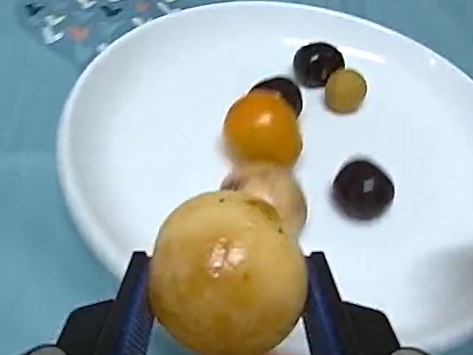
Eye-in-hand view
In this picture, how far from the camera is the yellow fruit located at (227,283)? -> 9.9 centimeters
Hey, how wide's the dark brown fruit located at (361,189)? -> 3.0 centimeters
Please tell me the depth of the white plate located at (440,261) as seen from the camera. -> 23.7 centimeters
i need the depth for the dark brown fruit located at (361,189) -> 24.1 centimeters
